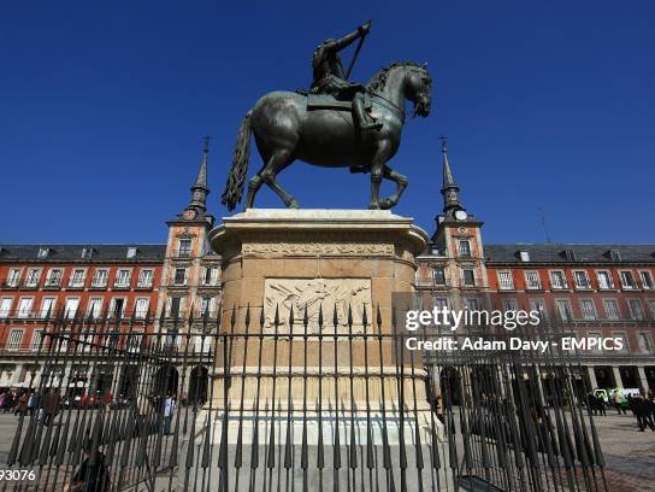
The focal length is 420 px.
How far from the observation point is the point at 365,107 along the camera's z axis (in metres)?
6.56

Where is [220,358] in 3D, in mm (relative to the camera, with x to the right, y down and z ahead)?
(-1426, 1505, 5657)

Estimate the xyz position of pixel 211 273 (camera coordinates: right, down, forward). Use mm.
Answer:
(-13275, 3080, 48270)

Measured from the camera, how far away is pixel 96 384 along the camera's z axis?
14.8ft

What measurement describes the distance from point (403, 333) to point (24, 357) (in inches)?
2132

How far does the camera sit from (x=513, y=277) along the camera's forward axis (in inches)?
2019

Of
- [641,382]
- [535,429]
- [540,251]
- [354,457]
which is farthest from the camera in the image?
[540,251]

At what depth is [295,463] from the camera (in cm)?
479

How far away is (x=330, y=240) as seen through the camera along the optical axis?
591 centimetres

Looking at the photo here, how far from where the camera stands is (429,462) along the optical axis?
4961 mm

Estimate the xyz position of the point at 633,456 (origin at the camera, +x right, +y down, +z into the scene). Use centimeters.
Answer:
(874, 599, 1211)

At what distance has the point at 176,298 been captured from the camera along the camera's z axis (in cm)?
4812

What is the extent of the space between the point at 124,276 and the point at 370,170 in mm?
51012

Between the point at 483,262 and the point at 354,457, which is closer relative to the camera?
the point at 354,457

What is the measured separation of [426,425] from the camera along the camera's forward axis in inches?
197

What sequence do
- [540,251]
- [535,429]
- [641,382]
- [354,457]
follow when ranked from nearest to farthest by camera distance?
1. [354,457]
2. [535,429]
3. [641,382]
4. [540,251]

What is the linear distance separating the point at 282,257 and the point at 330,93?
293 cm

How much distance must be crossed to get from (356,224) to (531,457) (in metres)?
3.36

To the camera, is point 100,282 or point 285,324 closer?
point 285,324

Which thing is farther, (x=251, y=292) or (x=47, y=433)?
(x=251, y=292)

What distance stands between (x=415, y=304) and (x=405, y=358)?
0.85m

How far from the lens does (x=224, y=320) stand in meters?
5.79

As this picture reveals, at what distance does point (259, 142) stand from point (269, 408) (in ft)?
13.4
